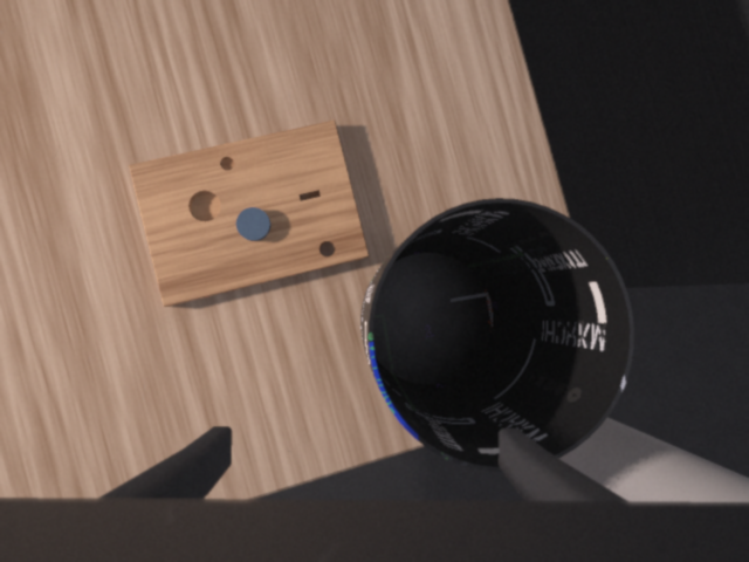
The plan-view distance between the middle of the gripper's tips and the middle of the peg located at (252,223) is 10.2 centimetres.
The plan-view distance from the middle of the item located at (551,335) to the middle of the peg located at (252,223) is 11.9 centimetres.
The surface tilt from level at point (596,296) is 89 deg.
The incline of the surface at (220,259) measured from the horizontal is 0 deg.
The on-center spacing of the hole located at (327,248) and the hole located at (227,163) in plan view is 7.7 centimetres.
